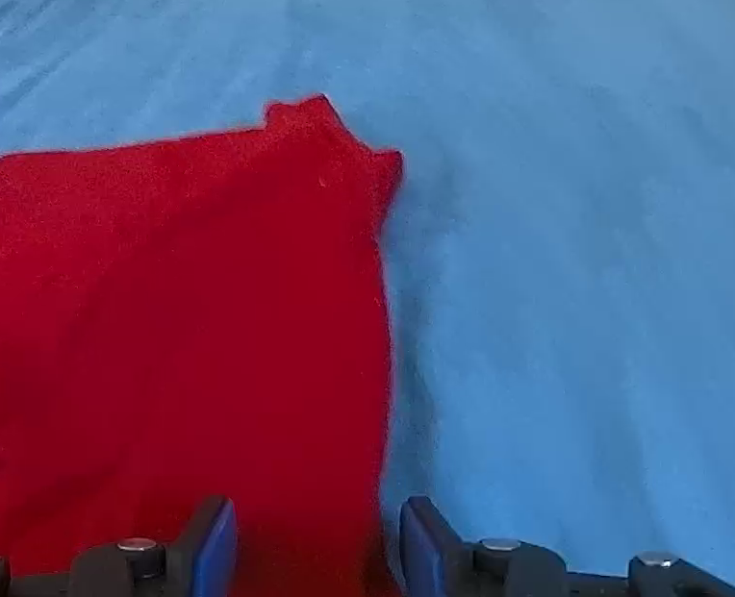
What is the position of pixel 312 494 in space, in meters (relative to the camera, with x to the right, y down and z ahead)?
(-0.012, 0.043, 0.154)

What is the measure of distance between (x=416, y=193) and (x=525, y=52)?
0.155 meters

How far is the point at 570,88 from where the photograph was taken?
331 mm

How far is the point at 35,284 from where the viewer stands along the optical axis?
0.741 ft

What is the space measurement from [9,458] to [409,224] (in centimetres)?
15.8

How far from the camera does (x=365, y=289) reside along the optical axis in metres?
0.215

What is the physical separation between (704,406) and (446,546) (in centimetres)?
10.7

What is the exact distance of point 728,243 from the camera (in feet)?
0.735

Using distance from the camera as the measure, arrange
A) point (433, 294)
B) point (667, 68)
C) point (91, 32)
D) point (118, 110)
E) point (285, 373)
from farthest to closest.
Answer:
point (91, 32), point (118, 110), point (667, 68), point (433, 294), point (285, 373)

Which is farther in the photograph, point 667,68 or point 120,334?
point 667,68

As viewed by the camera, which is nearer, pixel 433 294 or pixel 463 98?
pixel 433 294

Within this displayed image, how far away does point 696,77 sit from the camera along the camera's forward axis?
321 mm

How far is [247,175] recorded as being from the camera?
0.252m

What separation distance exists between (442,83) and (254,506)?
263 mm

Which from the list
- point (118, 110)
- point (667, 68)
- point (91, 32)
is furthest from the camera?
point (91, 32)

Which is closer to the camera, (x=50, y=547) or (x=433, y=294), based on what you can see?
(x=50, y=547)

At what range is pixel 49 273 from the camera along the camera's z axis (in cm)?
22.7

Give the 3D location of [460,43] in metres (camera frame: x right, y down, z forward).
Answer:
(0.055, -0.148, 0.395)

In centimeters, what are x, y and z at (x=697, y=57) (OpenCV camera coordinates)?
(17.8, -13.2, 34.0)

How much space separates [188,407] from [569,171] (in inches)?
6.95

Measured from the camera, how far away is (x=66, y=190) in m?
0.275

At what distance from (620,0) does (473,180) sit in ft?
0.799

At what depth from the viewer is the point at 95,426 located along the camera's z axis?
0.177 m
